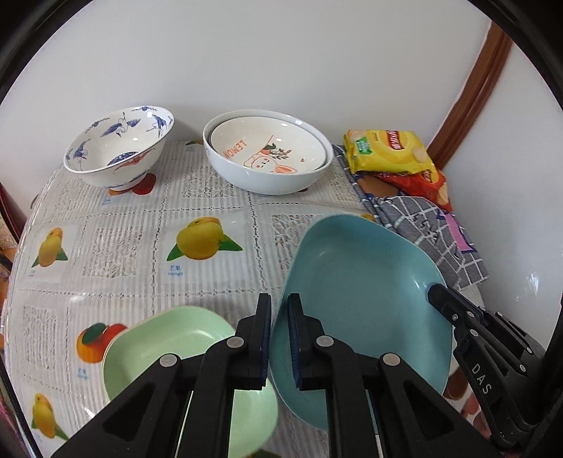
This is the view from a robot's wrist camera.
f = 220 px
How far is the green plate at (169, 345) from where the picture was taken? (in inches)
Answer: That's 6.7 inches.
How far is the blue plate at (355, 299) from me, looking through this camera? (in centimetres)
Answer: Somewhere near 14.9 centimetres.
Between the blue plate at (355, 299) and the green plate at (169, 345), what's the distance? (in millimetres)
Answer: It comes to 169 millimetres.
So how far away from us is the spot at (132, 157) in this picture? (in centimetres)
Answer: 19.7 centimetres, roughly.
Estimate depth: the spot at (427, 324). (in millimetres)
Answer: 136 millimetres from the camera.
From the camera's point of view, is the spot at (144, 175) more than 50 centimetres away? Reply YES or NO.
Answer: NO
